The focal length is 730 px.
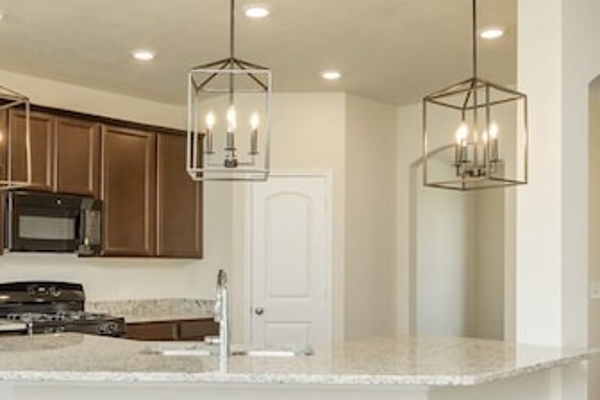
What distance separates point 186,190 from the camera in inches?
245

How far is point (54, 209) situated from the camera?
5.33m

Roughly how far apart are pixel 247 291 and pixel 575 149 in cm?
327

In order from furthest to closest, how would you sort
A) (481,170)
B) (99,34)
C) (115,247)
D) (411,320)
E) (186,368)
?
(411,320) > (115,247) > (99,34) > (481,170) > (186,368)

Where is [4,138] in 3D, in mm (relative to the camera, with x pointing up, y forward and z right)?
(418, 4965, -2023)

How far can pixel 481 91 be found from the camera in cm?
579

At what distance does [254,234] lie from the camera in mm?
6245

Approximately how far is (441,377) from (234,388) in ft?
2.43

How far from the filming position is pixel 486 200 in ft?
31.4

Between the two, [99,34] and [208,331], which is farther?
[208,331]

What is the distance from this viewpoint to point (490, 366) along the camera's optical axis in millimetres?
2611

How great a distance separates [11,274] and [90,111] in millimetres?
1471

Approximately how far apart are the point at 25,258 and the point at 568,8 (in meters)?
4.02

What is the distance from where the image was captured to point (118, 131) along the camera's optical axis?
226 inches

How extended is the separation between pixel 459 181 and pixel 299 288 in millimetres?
3005

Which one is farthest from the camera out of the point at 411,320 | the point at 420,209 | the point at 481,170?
the point at 420,209

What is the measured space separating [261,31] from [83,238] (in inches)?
83.2

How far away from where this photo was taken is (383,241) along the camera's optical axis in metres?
6.62

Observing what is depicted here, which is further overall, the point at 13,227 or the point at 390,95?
the point at 390,95

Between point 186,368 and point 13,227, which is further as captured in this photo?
point 13,227

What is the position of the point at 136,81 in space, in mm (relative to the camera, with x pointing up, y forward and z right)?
(918, 5741, -1277)

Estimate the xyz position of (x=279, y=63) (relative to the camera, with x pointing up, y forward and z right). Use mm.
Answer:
(977, 5373, -154)

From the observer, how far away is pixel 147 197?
233 inches
